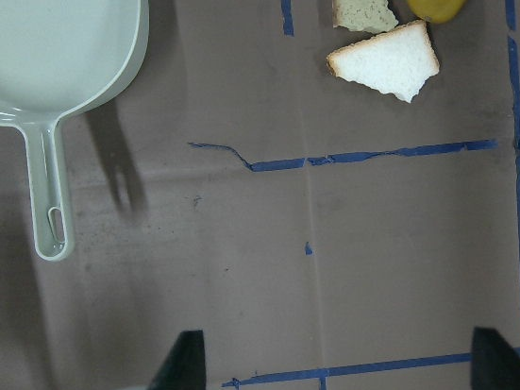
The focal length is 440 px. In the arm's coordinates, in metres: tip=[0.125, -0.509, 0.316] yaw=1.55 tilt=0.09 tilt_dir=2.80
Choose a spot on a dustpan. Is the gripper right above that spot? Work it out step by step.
Dustpan: at (74, 25)
Where the gripper would land: (308, 227)
Error right in the image ≈ -0.237 m
Error up in the image ≈ 0.217 m
Image right, in the arm's axes = (cos(yaw), sin(yaw)) = (cos(1.55), sin(1.55)) = (0.021, 1.000)
Image up, in the arm's axes = (-sin(yaw), cos(yaw)) = (-1.000, 0.021)
Move = error right × image right + error up × image up = -0.237 × (0.021, 1.000) + 0.217 × (-1.000, 0.021) = (-0.222, -0.232) m
Goal = tip + move = (0.125, -0.509) + (-0.222, -0.232) = (-0.097, -0.741) m
Distance to move = √((-0.222)² + (-0.232)²) = 0.321 m
Lined up (within 0.02 m)? 0.321 ≥ 0.02, so no
